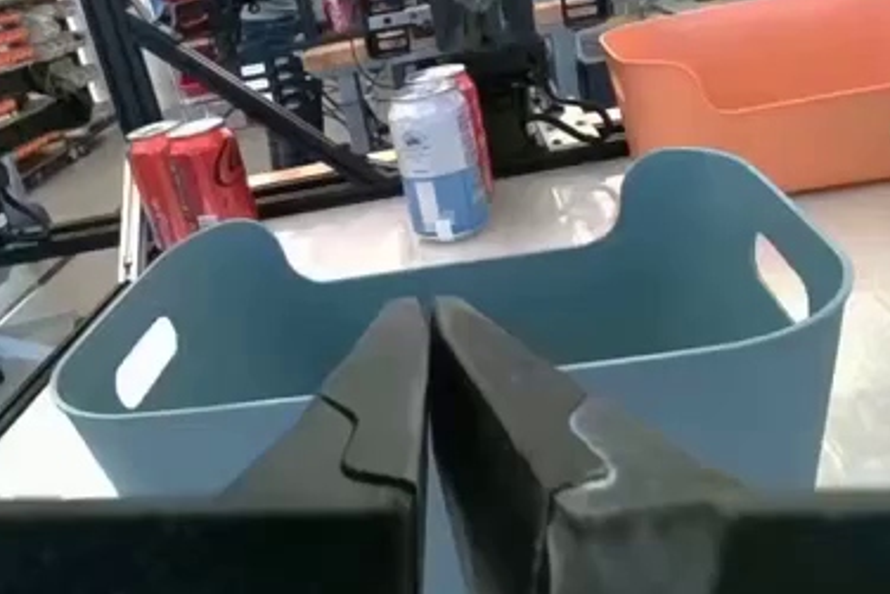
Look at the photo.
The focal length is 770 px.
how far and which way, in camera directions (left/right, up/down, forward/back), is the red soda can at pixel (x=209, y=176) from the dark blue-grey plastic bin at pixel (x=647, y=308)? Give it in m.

0.28 meters to the left, 0.08 meters up, 0.32 meters forward

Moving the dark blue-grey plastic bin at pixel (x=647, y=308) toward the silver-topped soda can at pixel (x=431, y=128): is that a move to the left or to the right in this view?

Left

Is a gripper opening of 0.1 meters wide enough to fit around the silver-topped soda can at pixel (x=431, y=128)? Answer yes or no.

Yes

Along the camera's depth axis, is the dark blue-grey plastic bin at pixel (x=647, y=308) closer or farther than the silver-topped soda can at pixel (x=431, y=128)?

Closer

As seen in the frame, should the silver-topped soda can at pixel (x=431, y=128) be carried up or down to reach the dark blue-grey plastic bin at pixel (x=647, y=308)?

Down

